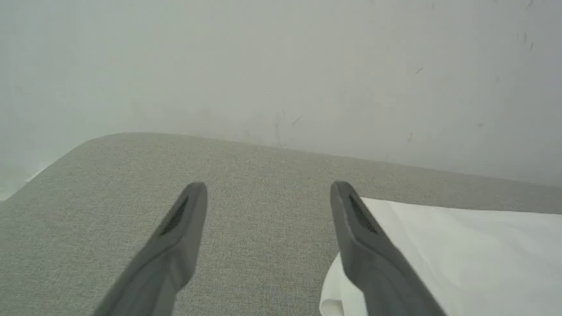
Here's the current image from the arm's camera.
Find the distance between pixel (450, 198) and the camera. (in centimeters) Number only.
37.5
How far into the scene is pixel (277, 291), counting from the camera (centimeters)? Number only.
24.5
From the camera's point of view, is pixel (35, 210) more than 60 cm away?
no
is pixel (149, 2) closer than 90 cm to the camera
yes
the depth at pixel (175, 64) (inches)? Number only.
22.5
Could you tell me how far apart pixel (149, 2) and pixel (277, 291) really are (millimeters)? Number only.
500
